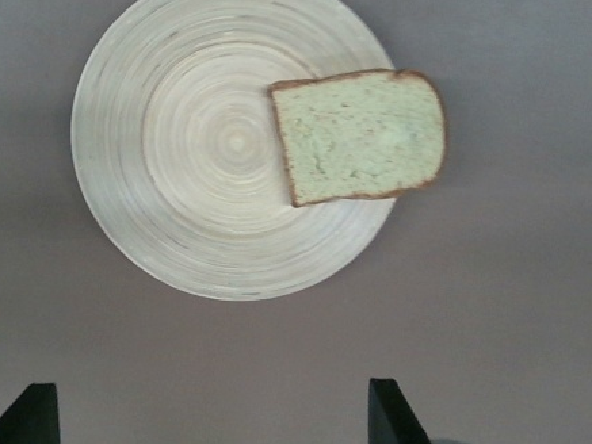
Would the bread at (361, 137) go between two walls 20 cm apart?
Yes

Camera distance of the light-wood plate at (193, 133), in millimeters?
500 mm

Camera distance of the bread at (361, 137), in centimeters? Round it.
45 cm

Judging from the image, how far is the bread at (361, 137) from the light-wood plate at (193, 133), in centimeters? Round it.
16 cm

